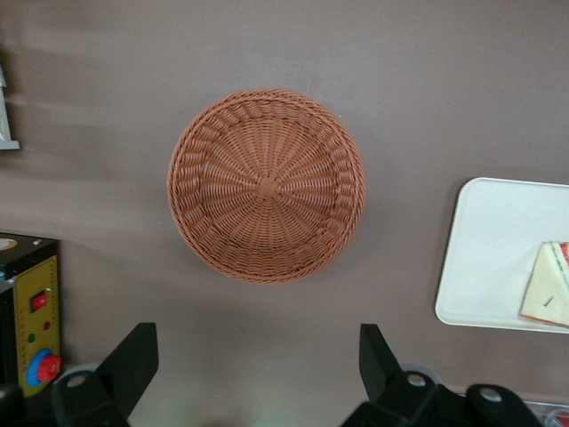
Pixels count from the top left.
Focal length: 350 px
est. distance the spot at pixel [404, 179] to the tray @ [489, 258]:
20.9 cm
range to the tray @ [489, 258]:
59.4 cm
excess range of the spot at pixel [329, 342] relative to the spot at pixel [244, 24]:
13.0 cm
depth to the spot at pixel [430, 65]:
52.0 cm
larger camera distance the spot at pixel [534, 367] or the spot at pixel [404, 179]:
The spot at pixel [534, 367]
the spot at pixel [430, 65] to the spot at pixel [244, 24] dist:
28.7 cm
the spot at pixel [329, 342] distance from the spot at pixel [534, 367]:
39.4 cm
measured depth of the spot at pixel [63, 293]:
61.1 cm
